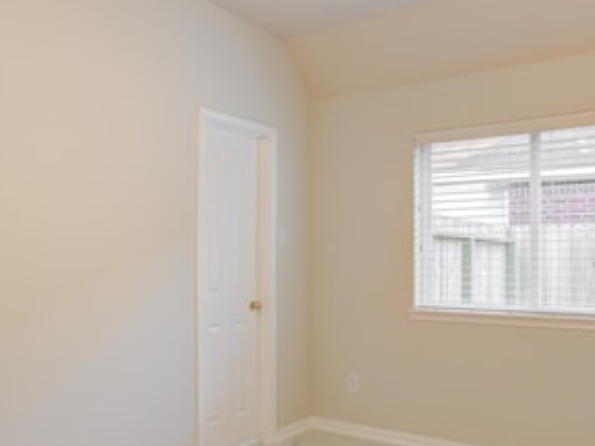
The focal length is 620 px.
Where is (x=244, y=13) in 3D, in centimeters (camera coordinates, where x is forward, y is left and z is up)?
(379, 31, 124)

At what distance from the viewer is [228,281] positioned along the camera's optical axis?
3823mm

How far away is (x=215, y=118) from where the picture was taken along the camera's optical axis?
12.0 feet

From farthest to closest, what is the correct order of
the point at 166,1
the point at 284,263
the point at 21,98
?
the point at 284,263
the point at 166,1
the point at 21,98

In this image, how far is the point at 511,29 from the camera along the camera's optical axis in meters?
3.46

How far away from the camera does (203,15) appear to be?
11.8ft

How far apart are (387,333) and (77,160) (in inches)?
88.2

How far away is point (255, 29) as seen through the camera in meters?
3.96

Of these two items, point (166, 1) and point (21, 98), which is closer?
point (21, 98)

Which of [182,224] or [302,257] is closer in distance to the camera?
[182,224]

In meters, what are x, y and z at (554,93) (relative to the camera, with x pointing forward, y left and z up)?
(3.50, -1.46, 0.72)

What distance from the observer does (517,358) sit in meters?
3.53

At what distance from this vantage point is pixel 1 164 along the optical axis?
8.58 ft

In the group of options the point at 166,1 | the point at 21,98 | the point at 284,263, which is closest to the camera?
the point at 21,98

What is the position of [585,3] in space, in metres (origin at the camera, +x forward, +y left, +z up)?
(3.18, -1.48, 1.12)

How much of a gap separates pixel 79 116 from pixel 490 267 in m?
2.47

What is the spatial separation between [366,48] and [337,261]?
1.42 metres

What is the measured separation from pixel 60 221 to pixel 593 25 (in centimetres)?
285

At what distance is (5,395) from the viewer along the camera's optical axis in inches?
100

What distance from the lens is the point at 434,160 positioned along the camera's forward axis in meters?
4.04

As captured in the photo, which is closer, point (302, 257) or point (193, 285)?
point (193, 285)

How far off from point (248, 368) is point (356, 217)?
4.10 feet

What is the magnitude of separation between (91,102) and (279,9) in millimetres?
1317
